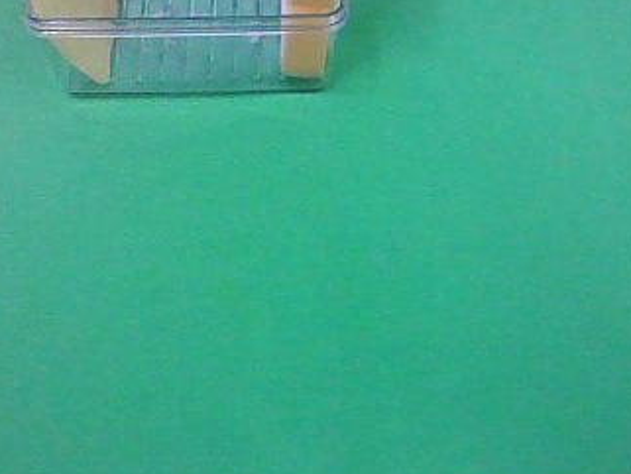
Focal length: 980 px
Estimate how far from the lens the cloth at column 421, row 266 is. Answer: The depth is 37.6 cm.
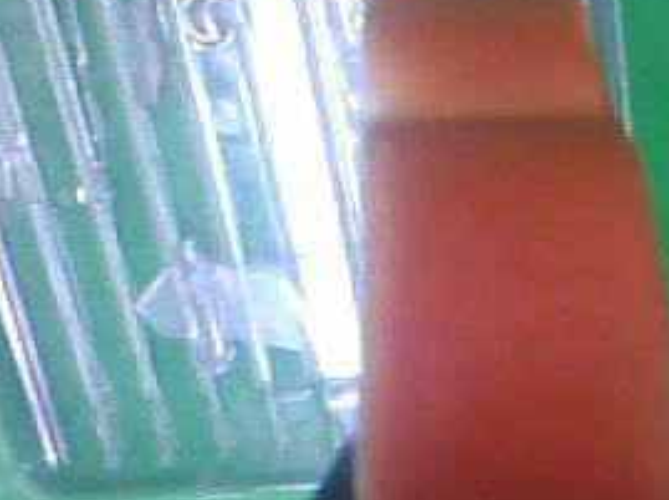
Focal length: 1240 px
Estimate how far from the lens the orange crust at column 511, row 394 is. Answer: The depth is 7.3 cm.
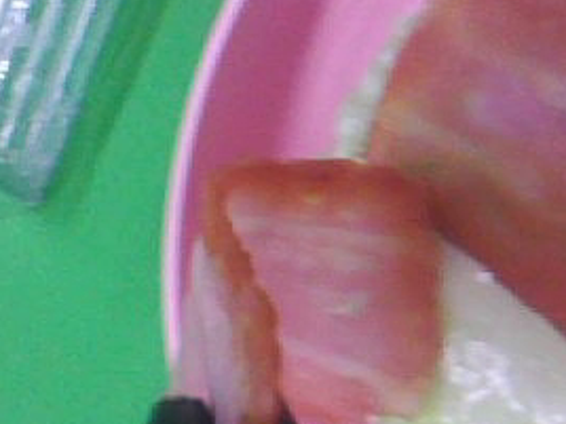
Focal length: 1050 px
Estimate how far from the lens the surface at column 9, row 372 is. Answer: The depth is 29.6 cm.
